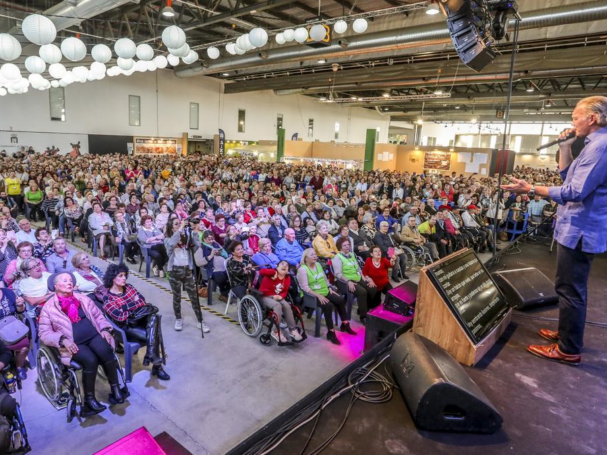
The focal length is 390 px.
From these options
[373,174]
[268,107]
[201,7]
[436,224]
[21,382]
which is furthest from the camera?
[268,107]

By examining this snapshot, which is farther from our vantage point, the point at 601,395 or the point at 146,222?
the point at 146,222

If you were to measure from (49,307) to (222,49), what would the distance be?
14047 mm

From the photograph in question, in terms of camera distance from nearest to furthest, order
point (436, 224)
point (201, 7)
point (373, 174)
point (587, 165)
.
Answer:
point (587, 165)
point (436, 224)
point (201, 7)
point (373, 174)

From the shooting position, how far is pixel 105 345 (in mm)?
2977

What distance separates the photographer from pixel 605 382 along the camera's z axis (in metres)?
2.28

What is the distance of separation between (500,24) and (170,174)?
11652 millimetres

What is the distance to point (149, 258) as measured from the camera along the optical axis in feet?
19.8

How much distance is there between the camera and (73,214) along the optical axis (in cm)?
742

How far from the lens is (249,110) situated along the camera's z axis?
983 inches

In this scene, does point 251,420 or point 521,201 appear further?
point 521,201

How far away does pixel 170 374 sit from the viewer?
356cm

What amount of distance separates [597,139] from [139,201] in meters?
7.87

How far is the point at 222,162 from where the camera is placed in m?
17.6

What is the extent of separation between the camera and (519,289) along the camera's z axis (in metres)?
3.38

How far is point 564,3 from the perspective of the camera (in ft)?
24.0

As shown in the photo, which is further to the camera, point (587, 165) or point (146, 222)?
point (146, 222)

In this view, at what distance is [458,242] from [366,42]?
518 centimetres

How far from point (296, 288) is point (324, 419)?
291cm

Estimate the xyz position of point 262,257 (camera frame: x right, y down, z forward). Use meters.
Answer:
(-0.55, 0.39, 5.02)

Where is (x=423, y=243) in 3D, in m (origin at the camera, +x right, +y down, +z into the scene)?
(2.20, 0.30, 7.41)

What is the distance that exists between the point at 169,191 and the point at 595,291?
326 inches

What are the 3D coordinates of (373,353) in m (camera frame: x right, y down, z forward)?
(0.45, 0.81, 2.54)
